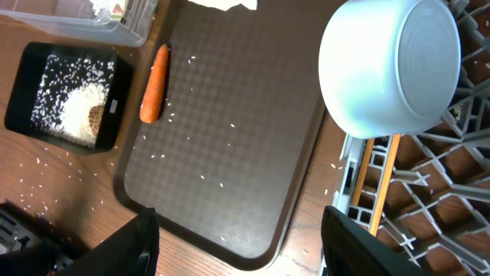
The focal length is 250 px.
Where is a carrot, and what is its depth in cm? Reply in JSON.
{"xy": [154, 93], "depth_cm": 39.9}
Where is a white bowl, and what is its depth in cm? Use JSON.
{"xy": [390, 57], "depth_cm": 15.9}
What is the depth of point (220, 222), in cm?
35.5
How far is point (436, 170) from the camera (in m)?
0.27
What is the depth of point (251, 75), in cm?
36.7
